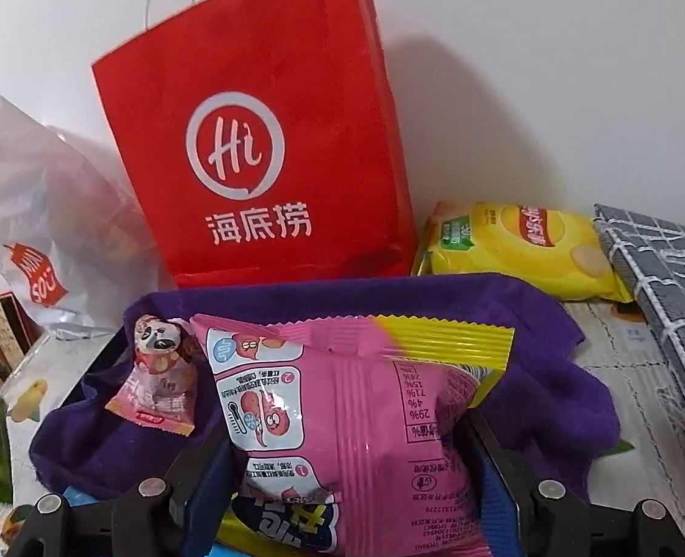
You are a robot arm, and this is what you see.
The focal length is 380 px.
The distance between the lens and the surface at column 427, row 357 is 10 cm.
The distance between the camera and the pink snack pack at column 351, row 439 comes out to 8 cm.
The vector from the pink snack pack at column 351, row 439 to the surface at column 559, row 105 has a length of 37 cm.
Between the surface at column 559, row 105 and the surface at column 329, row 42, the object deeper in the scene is the surface at column 559, row 105.
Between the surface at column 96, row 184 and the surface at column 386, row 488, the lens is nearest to the surface at column 386, row 488.
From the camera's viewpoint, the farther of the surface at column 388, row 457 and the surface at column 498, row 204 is the surface at column 498, row 204.
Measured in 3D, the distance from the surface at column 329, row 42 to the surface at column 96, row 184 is 28 cm.
